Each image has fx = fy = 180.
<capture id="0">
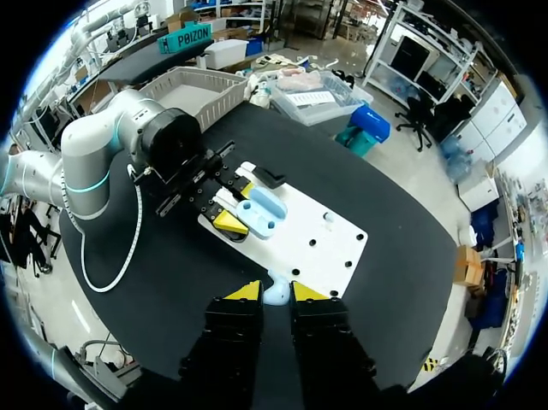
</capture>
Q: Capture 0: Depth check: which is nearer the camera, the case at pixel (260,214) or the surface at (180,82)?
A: case at pixel (260,214)
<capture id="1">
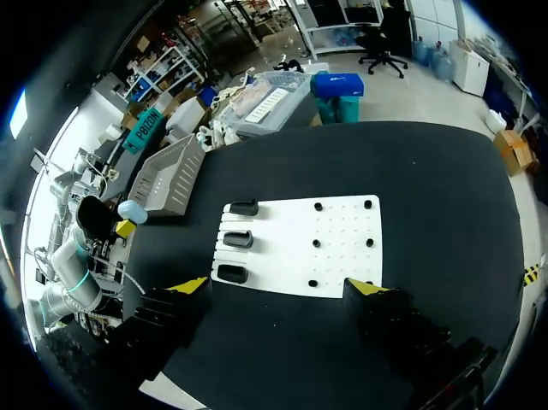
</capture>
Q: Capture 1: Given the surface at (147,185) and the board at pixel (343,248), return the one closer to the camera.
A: board at pixel (343,248)
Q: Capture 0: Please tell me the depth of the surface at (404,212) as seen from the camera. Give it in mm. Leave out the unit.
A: 380
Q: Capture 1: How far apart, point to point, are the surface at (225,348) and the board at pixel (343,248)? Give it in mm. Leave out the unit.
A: 282
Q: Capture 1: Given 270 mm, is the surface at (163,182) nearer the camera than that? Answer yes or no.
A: No
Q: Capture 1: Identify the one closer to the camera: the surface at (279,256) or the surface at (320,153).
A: surface at (279,256)
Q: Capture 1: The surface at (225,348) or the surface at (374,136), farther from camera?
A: surface at (374,136)
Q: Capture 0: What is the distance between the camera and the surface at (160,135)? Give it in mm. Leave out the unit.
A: 135
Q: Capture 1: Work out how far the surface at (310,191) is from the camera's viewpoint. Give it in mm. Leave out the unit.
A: 318
